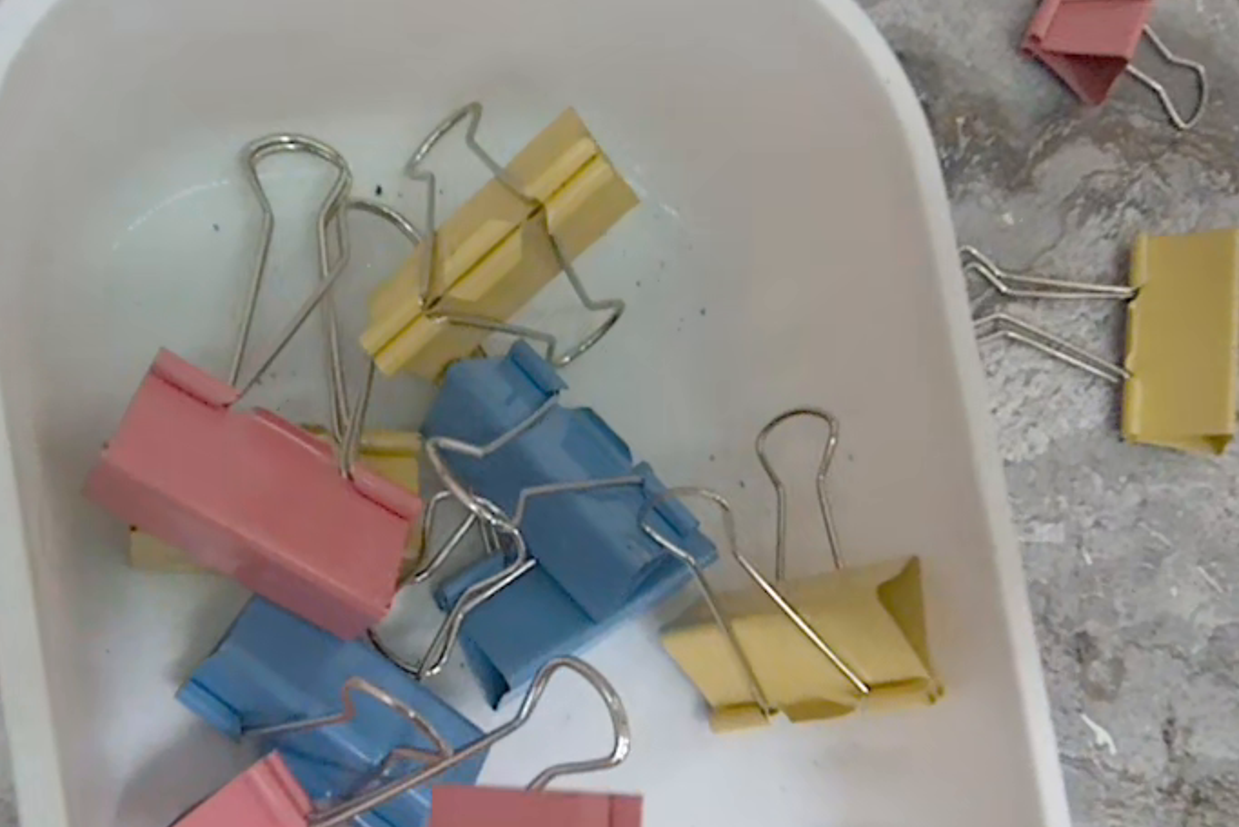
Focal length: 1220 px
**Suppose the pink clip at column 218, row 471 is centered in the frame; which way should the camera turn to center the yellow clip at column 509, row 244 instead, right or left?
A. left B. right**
B.

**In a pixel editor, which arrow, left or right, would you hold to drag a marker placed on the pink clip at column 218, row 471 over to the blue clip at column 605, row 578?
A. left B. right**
B.

